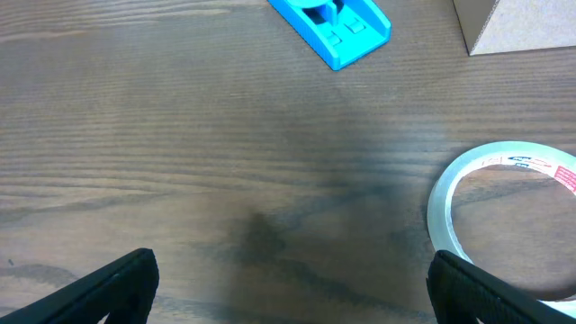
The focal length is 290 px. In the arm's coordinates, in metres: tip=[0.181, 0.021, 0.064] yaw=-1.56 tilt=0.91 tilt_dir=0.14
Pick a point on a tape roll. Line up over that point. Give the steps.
Tape roll: pixel (525, 154)
Going straight down, the gripper lands at: (309, 280)
Error right in the picture ≈ 0.125 m
Error up in the picture ≈ 0.066 m
Picture right, in the arm's axes = (cos(yaw), sin(yaw)) = (cos(-1.56), sin(-1.56)) = (0.011, -1.000)
Picture up, in the arm's axes = (-sin(yaw), cos(yaw)) = (1.000, 0.011)
Move = error right · picture right + error up · picture up = 0.125 · (0.011, -1.000) + 0.066 · (1.000, 0.011) = (0.067, -0.124) m
Target = tip + move = (0.181, 0.021) + (0.067, -0.124) = (0.248, -0.103) m
Distance to move = √(0.067² + (-0.124)²) = 0.141 m
Lined up already (within 0.02 m)? 0.141 ≥ 0.02, so no
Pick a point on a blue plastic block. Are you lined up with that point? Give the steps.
Blue plastic block: pixel (345, 26)
Going straight down, the gripper lands at: (309, 280)
Error right in the picture ≈ 0.032 m
Error up in the picture ≈ 0.184 m
Picture right, in the arm's axes = (cos(yaw), sin(yaw)) = (cos(-1.56), sin(-1.56)) = (0.011, -1.000)
Picture up, in the arm's axes = (-sin(yaw), cos(yaw)) = (1.000, 0.011)
Move = error right · picture right + error up · picture up = 0.032 · (0.011, -1.000) + 0.184 · (1.000, 0.011) = (0.184, -0.030) m
Target = tip + move = (0.181, 0.021) + (0.184, -0.030) = (0.365, -0.009) m
Distance to move = √(0.184² + (-0.030)²) = 0.186 m
Lined up (within 0.02 m)? 0.186 ≥ 0.02, so no
